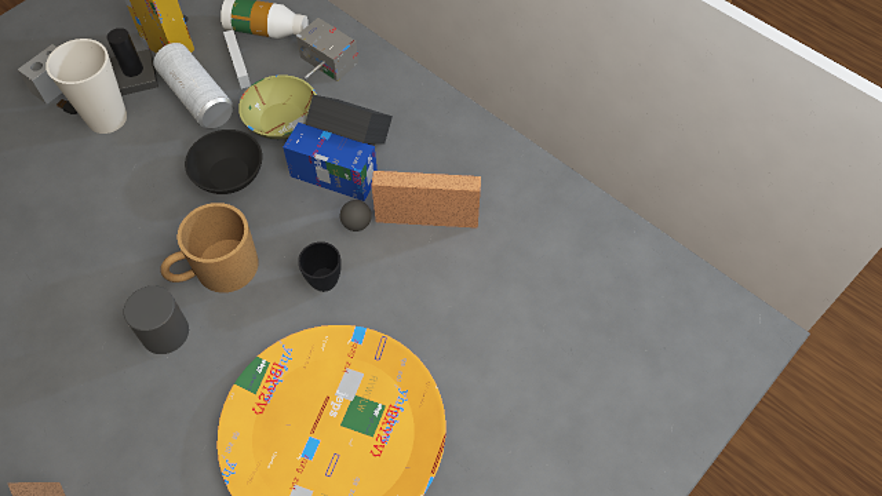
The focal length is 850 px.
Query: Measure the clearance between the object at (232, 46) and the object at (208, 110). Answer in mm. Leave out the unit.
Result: 31
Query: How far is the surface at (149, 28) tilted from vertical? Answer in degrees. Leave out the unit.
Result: 0
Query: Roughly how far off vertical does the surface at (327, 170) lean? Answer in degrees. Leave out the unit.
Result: 1
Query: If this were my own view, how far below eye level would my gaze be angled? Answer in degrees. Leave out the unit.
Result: 59
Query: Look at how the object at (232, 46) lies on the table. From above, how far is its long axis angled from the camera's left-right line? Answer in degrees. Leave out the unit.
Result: 70
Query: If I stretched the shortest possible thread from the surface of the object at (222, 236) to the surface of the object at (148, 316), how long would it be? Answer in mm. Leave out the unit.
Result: 24
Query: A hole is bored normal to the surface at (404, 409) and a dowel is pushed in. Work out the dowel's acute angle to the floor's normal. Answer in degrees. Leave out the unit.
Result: 2
